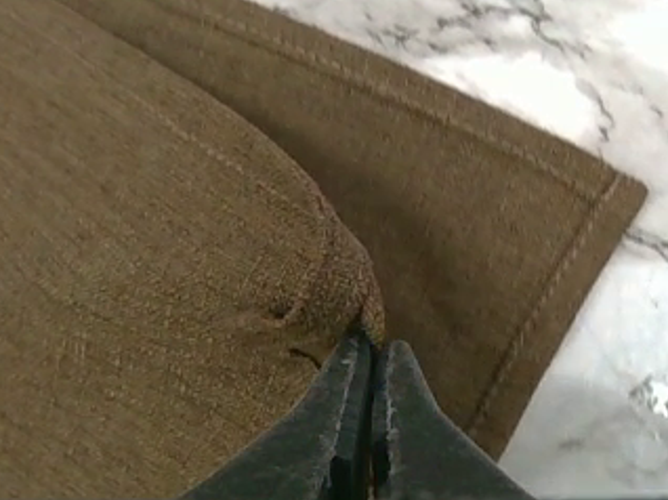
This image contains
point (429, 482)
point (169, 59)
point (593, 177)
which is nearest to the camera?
point (429, 482)

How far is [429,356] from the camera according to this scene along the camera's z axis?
195mm

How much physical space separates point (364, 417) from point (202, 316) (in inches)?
4.08

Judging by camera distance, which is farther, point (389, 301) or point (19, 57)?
point (19, 57)

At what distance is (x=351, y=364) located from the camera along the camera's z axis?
12.8 cm

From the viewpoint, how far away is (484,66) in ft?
0.642

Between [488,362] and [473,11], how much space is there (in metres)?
0.084

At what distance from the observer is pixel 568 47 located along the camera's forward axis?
19.2cm

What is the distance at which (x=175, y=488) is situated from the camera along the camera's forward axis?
0.204 m

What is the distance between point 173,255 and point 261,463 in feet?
0.403

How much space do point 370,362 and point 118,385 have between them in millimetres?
98

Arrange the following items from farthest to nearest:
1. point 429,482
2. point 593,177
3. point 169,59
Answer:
point 169,59
point 593,177
point 429,482

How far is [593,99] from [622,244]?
3.5cm

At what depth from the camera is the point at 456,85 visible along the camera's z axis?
0.197 metres

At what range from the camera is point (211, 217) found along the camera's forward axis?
0.205m

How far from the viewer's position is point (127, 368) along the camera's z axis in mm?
208

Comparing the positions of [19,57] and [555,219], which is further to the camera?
[19,57]

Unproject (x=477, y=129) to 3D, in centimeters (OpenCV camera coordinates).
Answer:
(3.5, -2.9, 19.5)

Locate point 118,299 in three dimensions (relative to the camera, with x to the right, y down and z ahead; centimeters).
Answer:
(-5.3, 1.2, 20.9)

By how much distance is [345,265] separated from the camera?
193 millimetres

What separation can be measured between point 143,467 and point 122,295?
43mm

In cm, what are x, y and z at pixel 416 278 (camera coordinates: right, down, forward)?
(2.0, 0.7, 19.6)

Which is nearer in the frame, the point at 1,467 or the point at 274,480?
the point at 274,480
